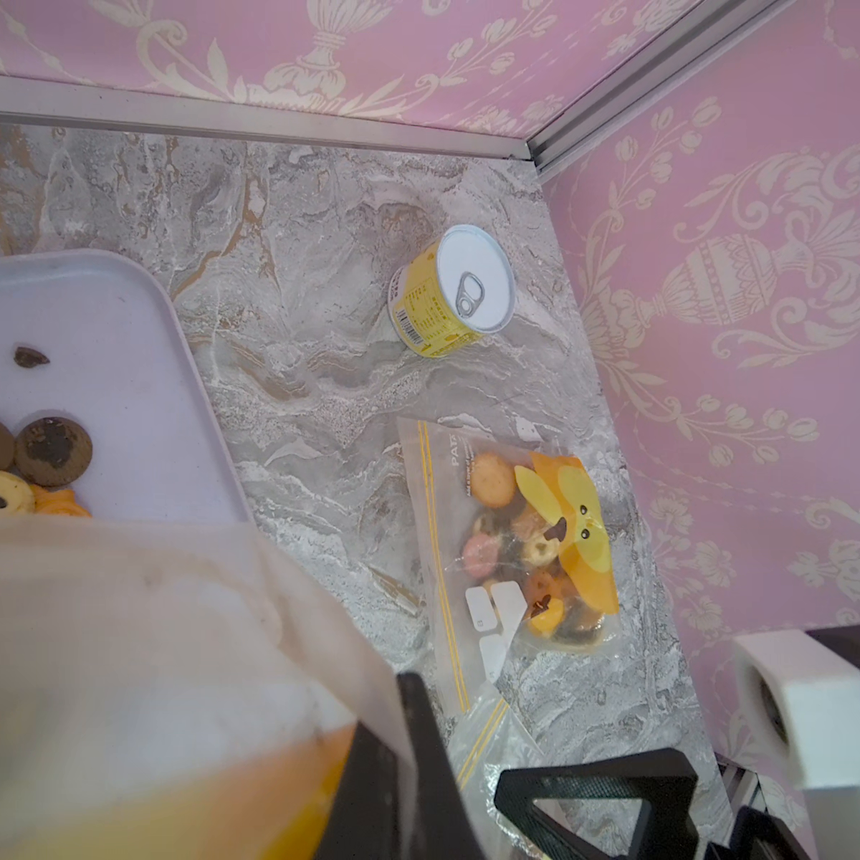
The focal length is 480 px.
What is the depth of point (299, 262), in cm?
33.2
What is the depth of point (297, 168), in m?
0.34
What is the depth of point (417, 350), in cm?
37.5
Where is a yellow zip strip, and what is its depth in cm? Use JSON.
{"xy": [428, 479], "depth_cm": 34.3}
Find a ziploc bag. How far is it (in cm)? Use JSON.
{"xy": [505, 506], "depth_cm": 36.8}
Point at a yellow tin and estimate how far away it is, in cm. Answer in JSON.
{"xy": [453, 297], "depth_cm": 32.7}
